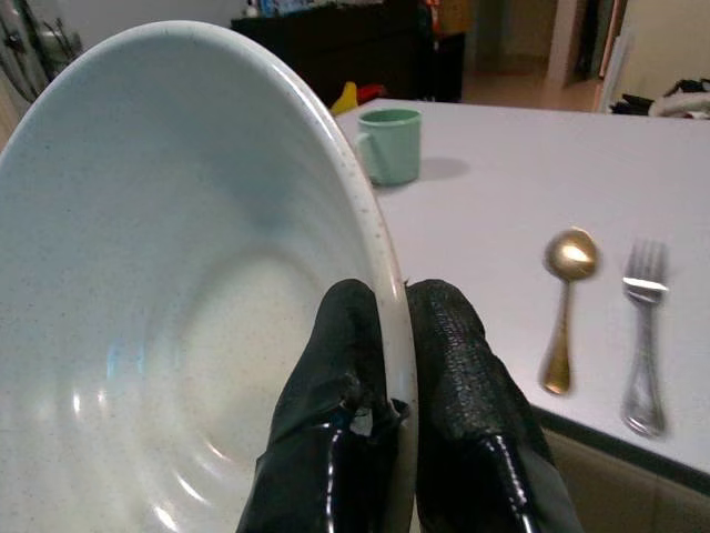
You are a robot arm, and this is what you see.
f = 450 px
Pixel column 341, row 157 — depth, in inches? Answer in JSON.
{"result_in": 2.8}
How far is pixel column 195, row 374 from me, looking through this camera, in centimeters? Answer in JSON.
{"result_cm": 14.5}
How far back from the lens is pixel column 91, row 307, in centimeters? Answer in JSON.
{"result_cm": 15.2}
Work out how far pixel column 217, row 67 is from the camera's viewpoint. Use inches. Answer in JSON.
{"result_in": 3.7}
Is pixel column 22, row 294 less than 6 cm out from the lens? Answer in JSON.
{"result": false}
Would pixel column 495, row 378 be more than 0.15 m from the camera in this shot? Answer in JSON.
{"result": false}
